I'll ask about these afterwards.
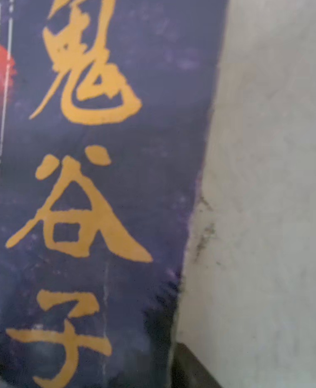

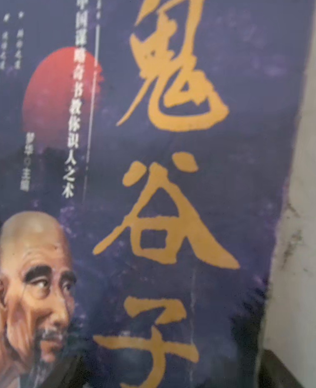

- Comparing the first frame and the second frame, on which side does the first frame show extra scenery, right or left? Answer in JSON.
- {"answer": "right"}
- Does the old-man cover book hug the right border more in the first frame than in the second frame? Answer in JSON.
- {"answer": "no"}
